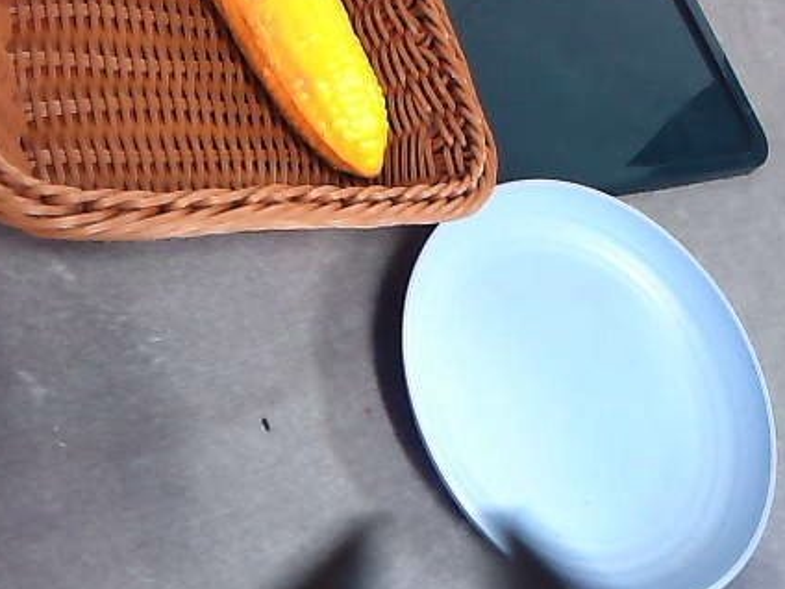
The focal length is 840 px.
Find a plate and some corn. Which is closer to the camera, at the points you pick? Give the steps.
Plate: pixel (584, 391), depth ≈ 39.9 cm
Corn: pixel (287, 21), depth ≈ 33.1 cm
Comparison: 33.1 < 39.9
Answer: corn
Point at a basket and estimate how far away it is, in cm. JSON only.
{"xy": [202, 206], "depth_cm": 26.8}
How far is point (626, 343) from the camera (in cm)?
42.5
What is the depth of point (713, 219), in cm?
50.0
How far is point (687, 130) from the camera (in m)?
0.513
